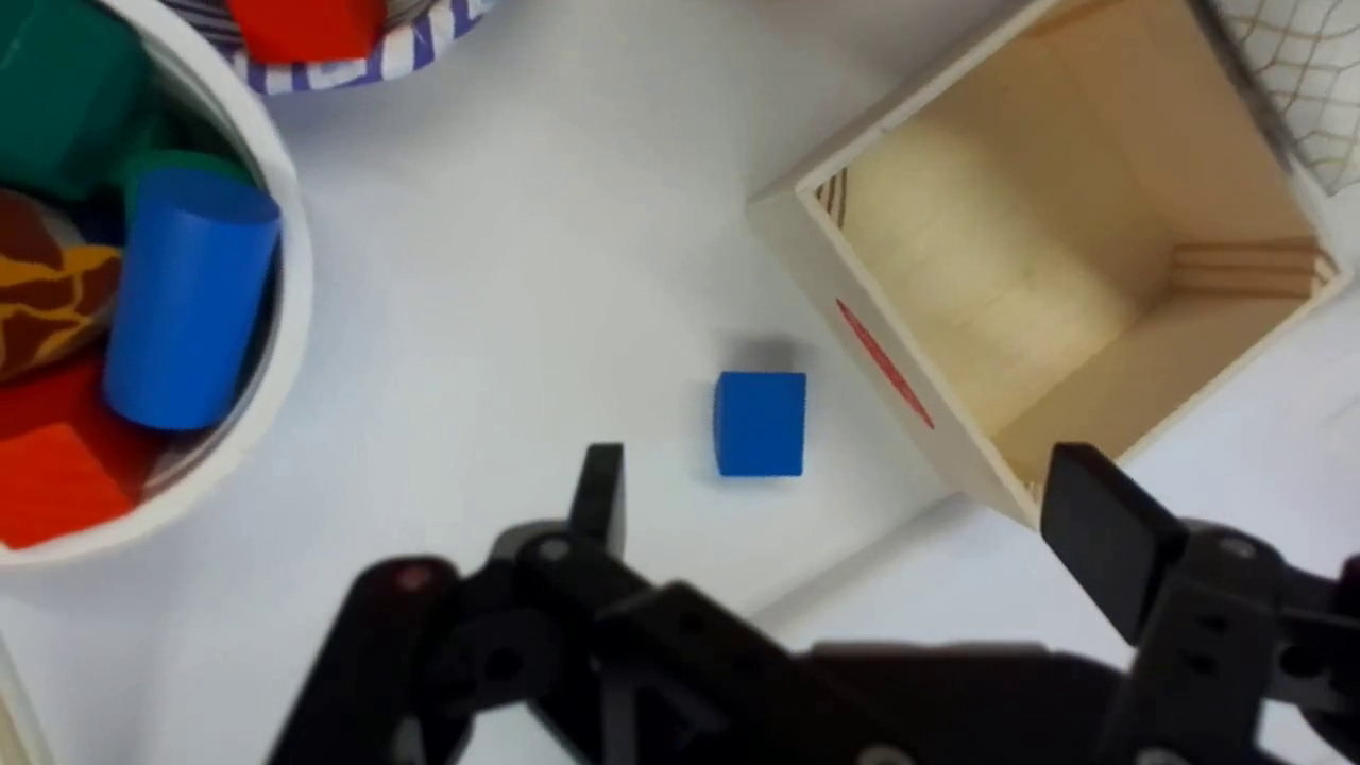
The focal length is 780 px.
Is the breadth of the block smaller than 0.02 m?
no
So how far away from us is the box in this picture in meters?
0.29
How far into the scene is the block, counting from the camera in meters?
0.27
